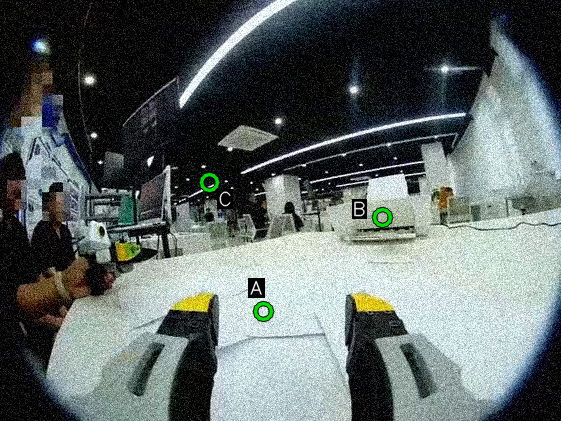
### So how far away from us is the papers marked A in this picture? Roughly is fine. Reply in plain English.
About 22 cm from the camera.

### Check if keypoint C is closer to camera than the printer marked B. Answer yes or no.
No

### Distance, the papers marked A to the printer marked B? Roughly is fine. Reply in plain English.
Around 59 cm.

